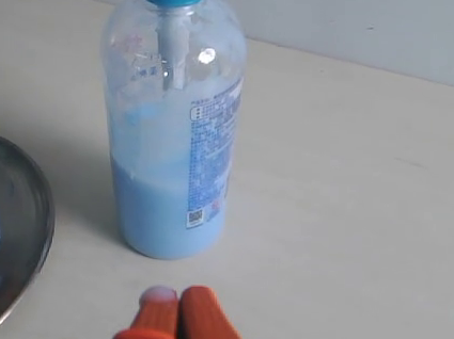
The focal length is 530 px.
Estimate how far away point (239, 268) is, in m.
0.38
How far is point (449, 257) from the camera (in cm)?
38.5
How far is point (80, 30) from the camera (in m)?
0.59
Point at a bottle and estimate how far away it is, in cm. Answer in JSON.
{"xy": [172, 43], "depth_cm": 27.2}
